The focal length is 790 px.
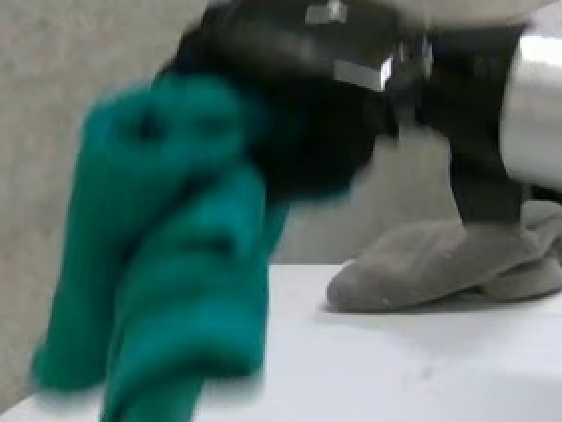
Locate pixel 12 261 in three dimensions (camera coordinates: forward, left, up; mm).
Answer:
(786, 270, -50)

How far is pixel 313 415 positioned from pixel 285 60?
36.8 centimetres

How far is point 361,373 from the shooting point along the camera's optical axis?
0.663 meters

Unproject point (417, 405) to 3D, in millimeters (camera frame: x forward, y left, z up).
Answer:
(595, -99, -141)

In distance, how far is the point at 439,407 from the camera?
22.99 inches

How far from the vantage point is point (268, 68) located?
322 mm

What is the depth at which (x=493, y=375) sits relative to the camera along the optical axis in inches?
23.90

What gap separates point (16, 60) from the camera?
790mm

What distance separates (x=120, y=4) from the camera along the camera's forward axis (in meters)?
0.904

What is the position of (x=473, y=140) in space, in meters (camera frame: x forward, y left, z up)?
(0.329, -0.080, 0.030)

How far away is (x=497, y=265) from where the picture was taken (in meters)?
0.700

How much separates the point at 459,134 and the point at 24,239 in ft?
1.897

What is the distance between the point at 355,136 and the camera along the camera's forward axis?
1.057 ft

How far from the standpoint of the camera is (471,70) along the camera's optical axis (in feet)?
1.044
